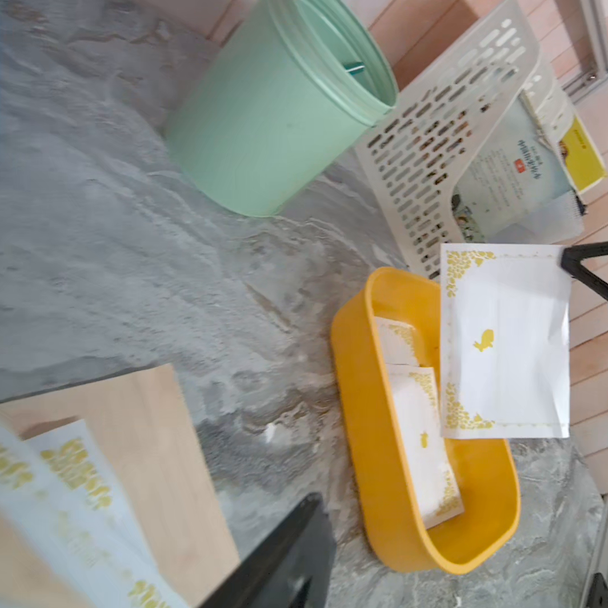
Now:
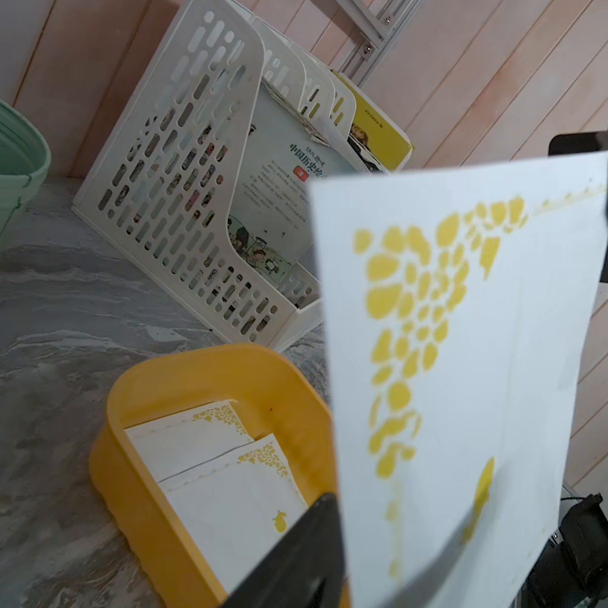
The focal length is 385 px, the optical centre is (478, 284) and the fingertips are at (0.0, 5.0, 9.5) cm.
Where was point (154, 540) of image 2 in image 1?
[366, 403]
